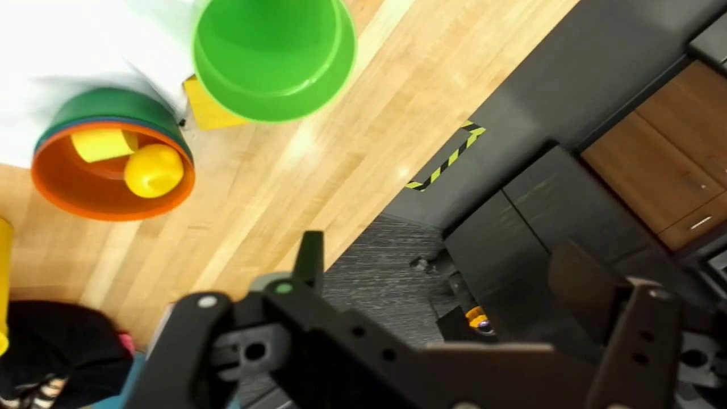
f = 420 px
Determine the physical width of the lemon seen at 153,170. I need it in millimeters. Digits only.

52

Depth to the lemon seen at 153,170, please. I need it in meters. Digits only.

0.37

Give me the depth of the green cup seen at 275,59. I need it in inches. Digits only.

11

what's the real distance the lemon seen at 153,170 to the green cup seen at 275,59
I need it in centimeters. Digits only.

17

